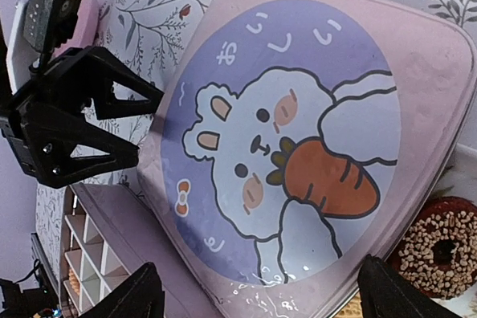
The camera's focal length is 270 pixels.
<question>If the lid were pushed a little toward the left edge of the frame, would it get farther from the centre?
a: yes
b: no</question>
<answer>b: no</answer>
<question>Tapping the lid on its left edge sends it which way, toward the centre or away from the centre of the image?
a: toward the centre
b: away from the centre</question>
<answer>b: away from the centre</answer>
